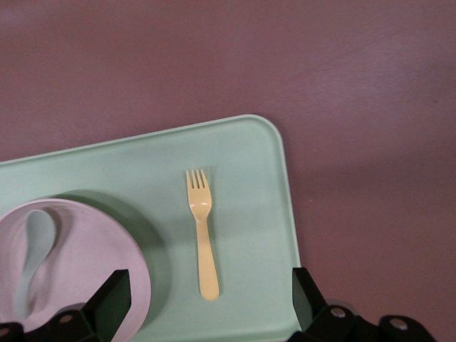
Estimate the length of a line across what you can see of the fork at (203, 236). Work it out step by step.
Real size ≈ 15.8 cm
Edges: (196, 169), (211, 300)
Apparent size = √((211 - 196)² + (300 - 169)²) = 132 px
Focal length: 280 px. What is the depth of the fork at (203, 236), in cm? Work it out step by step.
Distance from the camera = focal length · real size / apparent size = 280 · 15.8 / 132 = 33.5 cm
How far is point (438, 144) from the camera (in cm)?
27.9
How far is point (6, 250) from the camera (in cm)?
32.1
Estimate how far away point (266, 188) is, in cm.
29.8
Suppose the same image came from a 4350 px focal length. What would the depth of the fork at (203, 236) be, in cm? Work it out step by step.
Distance from the camera = focal length · real size / apparent size = 4350 · 15.8 / 132 = 520.7 cm
